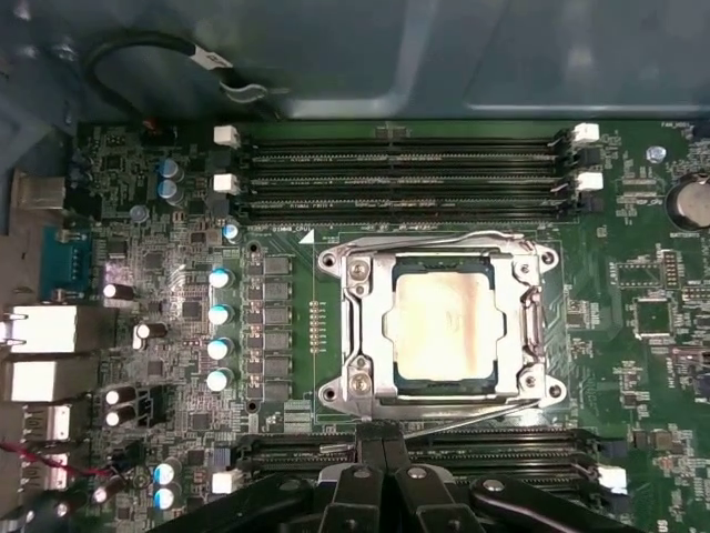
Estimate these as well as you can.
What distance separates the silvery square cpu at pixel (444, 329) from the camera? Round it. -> 18 cm
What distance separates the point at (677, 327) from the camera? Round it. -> 19 cm
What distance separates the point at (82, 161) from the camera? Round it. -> 19 cm
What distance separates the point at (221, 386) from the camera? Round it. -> 17 cm
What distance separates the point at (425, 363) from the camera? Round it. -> 18 cm
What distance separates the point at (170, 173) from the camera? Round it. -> 18 cm
